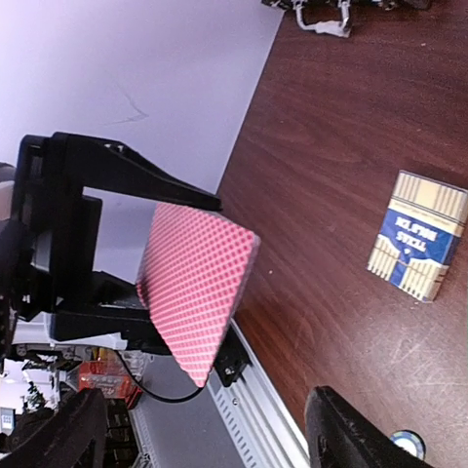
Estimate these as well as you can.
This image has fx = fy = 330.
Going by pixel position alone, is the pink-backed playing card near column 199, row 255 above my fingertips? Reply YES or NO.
YES

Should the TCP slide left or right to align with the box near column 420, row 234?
Right

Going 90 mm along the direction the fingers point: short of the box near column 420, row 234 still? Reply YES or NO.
YES

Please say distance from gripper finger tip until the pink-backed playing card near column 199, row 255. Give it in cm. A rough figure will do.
6 cm

